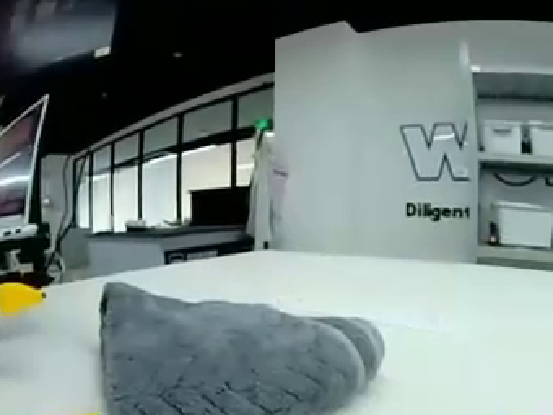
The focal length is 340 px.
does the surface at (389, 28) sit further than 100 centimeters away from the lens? Yes.
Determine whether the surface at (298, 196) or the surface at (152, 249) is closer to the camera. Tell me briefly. The surface at (152, 249).
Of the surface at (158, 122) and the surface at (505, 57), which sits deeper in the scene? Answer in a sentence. I'd go with the surface at (158, 122).
